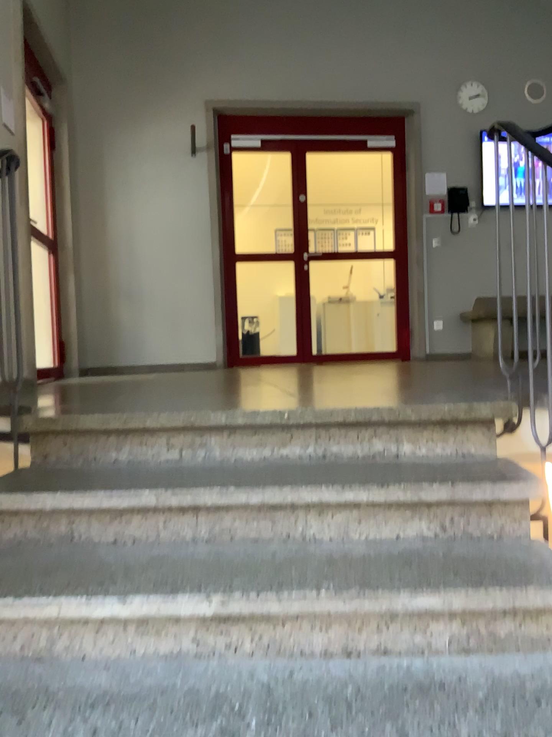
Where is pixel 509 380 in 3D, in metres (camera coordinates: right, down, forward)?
(0.80, 0.07, 2.11)

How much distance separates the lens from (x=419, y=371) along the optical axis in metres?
2.54

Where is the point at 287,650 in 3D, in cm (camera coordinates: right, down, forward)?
(3, 66, 140)

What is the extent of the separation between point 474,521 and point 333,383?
94 cm

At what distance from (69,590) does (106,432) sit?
71cm

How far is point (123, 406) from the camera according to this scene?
223 centimetres

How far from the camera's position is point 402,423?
6.59ft

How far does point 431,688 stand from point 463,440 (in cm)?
87

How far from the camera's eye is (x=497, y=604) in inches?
54.6

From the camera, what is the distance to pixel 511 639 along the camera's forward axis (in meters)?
1.41

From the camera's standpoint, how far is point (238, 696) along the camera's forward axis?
124 centimetres

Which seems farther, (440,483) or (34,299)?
(34,299)

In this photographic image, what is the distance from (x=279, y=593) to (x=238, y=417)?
685mm

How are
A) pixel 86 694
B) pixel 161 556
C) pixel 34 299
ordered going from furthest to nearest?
pixel 34 299
pixel 161 556
pixel 86 694

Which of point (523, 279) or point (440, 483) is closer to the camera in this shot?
point (440, 483)

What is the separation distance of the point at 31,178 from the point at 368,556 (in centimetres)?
281

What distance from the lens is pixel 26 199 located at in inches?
91.0

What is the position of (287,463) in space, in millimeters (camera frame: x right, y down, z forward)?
(40, 325, 1948)

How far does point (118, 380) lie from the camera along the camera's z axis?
9.84 ft

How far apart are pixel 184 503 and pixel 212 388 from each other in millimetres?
1030

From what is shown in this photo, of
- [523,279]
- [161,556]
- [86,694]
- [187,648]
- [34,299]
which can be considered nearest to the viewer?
[86,694]

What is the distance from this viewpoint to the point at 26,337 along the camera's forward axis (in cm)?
224

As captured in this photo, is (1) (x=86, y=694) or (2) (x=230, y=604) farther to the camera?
(2) (x=230, y=604)
